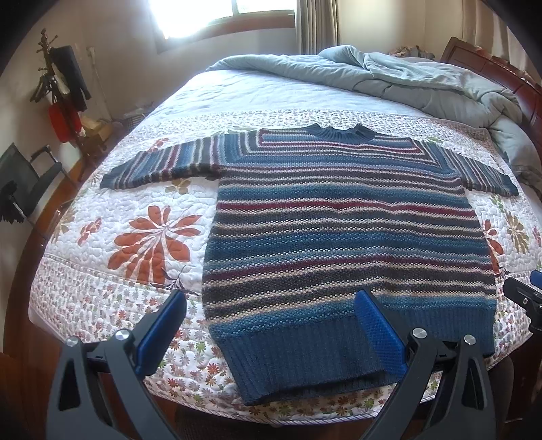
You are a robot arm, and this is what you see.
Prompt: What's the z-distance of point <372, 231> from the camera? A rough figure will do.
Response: ~0.28 metres

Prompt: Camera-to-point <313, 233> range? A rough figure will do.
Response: ~0.29 metres

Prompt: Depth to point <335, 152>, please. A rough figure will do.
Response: ~0.41 metres

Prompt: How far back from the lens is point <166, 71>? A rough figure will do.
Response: ~1.46 metres

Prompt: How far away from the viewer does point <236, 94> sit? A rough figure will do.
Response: ~0.80 metres

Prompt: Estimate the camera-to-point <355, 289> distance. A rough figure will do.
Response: ~0.23 metres

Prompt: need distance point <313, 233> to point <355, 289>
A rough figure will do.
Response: ~0.10 metres

